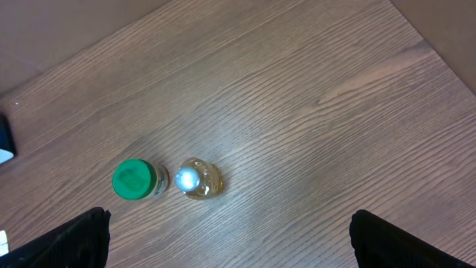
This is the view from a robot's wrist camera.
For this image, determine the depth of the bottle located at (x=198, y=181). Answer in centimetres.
~37.0 centimeters
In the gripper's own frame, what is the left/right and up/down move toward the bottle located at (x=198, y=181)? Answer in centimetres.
5.8 centimeters to the left; 15.0 centimeters down
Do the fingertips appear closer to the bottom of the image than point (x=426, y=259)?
no
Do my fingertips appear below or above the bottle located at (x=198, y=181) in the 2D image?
below
